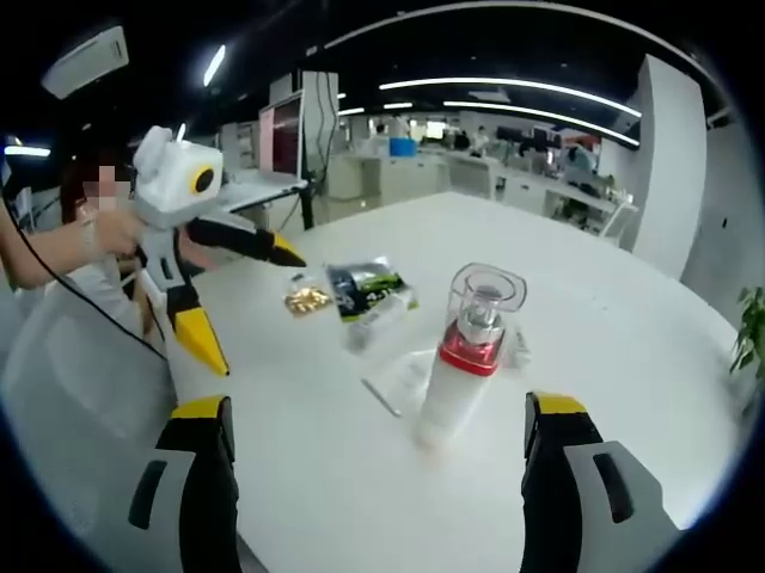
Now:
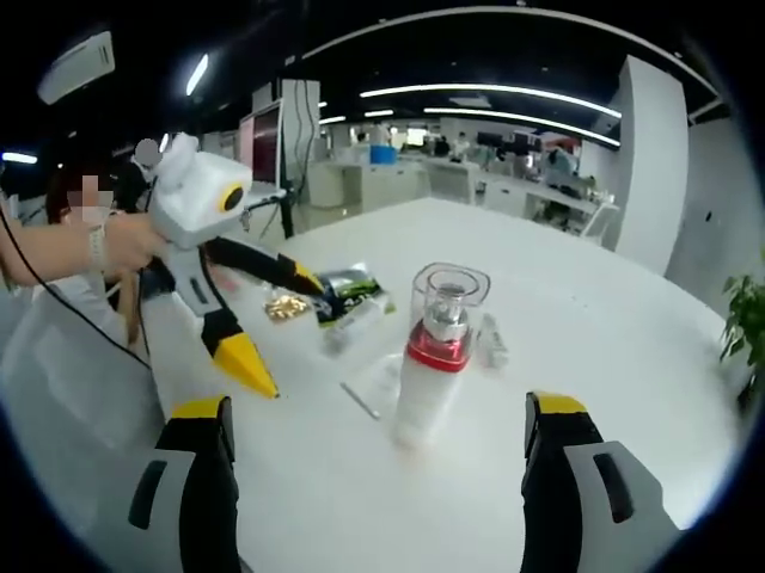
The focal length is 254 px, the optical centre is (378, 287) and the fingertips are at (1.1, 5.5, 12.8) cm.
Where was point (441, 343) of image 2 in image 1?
[474, 346]
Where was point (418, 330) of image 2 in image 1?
[452, 331]
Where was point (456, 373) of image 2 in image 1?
[486, 376]
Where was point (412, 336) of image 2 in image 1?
[445, 337]
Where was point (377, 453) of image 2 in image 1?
[397, 451]
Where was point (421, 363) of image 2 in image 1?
[452, 365]
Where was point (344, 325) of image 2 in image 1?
[368, 320]
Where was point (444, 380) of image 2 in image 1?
[473, 382]
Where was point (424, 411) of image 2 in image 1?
[450, 411]
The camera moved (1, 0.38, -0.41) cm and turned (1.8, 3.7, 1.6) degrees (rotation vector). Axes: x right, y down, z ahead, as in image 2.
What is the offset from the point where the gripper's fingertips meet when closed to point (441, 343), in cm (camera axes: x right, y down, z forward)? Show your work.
In image 1: (474, 346)
Lens distortion: too large to triangulate
Depth by eye ~ 13.5 cm
Right of the camera ~ 3.5 cm
Down from the camera ~ 3.1 cm
From the fingertips = (right, down, depth) - fingertips = (3.5, 3.1, 13.5) - (1.1, 5.5, 12.8) = (2.4, -2.4, 0.7) cm
Between the fingers? no
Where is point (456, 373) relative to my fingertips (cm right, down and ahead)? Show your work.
In image 1: (486, 376)
Lens distortion: too large to triangulate
Depth by eye ~ 13.4 cm
Right of the camera ~ 4.4 cm
Down from the camera ~ 4.9 cm
From the fingertips = (right, down, depth) - fingertips = (4.4, 4.9, 13.4) - (1.1, 5.5, 12.8) = (3.3, -0.6, 0.6) cm
Between the fingers? maybe
